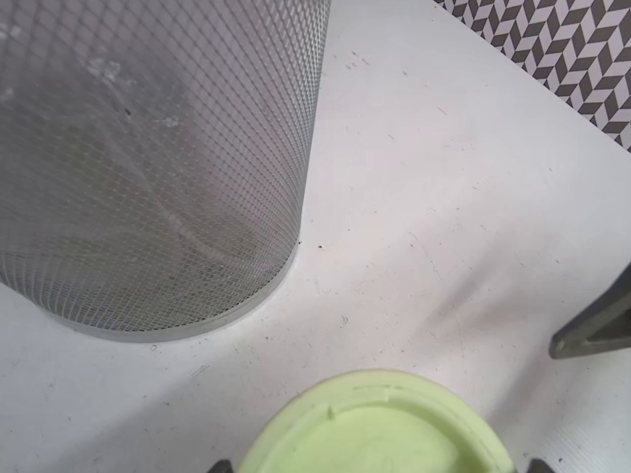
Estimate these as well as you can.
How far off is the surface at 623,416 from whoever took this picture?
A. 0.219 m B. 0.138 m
A
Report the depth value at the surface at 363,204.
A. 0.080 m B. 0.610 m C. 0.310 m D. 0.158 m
C
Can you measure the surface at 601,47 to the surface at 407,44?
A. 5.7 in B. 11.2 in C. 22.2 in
B
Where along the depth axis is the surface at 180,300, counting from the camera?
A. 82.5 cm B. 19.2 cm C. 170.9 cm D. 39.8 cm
B
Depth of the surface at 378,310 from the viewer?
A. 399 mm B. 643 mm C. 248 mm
C
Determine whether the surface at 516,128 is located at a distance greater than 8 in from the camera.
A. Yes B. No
A
